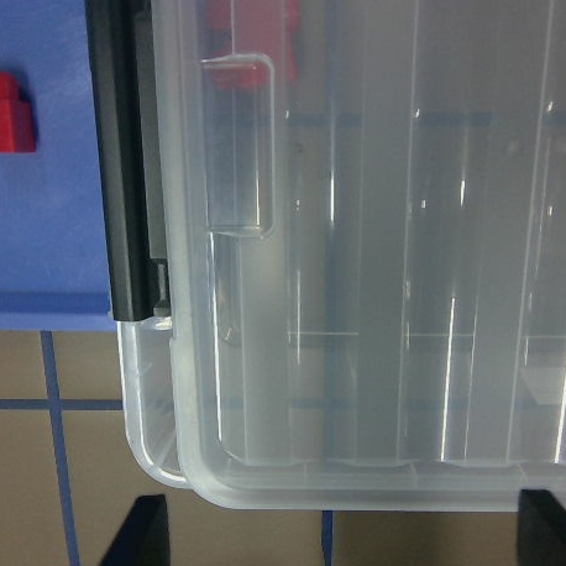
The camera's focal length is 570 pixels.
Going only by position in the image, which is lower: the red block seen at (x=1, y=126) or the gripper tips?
the gripper tips
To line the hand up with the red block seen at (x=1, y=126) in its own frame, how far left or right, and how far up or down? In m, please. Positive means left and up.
(+0.23, +0.15)
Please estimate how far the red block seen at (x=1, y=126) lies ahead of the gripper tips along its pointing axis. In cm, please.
27
